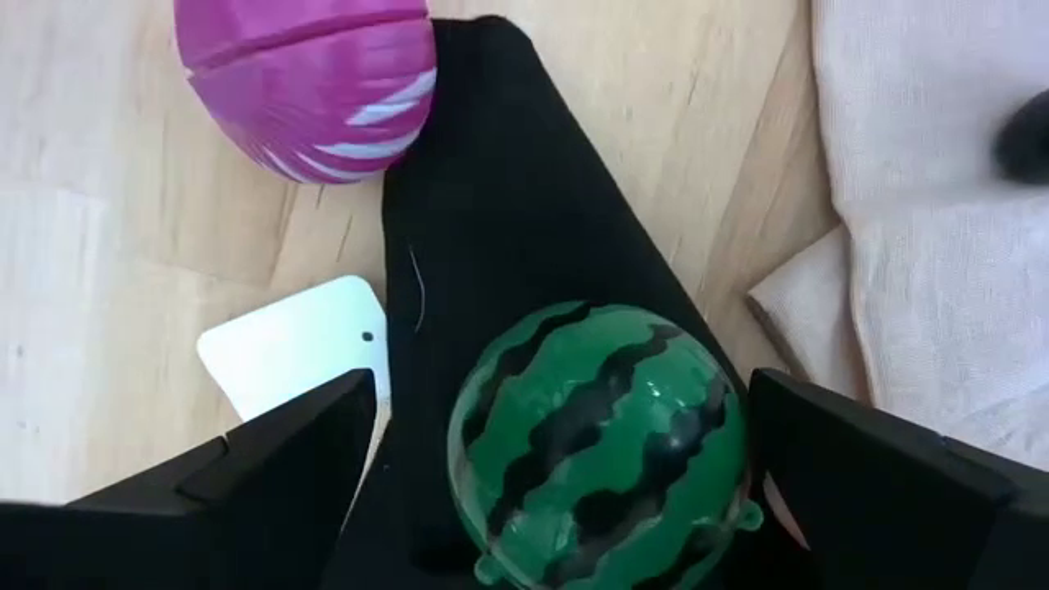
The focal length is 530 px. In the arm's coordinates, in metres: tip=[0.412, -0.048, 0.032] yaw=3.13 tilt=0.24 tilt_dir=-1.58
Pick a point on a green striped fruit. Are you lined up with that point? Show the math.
Green striped fruit: pixel (599, 431)
Spot straight below the gripper: (572, 390)
Error right in the image ≈ 0.002 m
Error up in the image ≈ 0.000 m
Image right, in the arm's axes = (cos(yaw), sin(yaw)) = (cos(3.13), sin(3.13)) = (-1.000, 0.012)
Image up, in the arm's axes = (-sin(yaw), cos(yaw)) = (-0.012, -1.000)
Move = error right × image right + error up × image up = 0.002 × (-1.000, 0.012) + 0.000 × (-0.012, -1.000) = (-0.002, 0.000) m
Target = tip + move = (0.412, -0.048) + (-0.002, 0.000) = (0.410, -0.048) m
Distance to move = √((-0.002)² + 0.000²) = 0.002 m
Lined up (within 0.02 m)? 0.002 < 0.02, so yes
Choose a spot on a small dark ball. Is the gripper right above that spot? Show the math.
Small dark ball: pixel (1021, 145)
Spot straight below the gripper: (572, 390)
Error right in the image ≈ 0.109 m
Error up in the image ≈ 0.054 m
Image right, in the arm's axes = (cos(yaw), sin(yaw)) = (cos(3.13), sin(3.13)) = (-1.000, 0.012)
Image up, in the arm's axes = (-sin(yaw), cos(yaw)) = (-0.012, -1.000)
Move = error right × image right + error up × image up = 0.109 × (-1.000, 0.012) + 0.054 × (-0.012, -1.000) = (-0.110, -0.053) m
Target = tip + move = (0.412, -0.048) + (-0.110, -0.053) = (0.302, -0.101) m
Distance to move = √((-0.110)² + (-0.053)²) = 0.122 m
Lined up (within 0.02 m)? 0.122 ≥ 0.02, so no
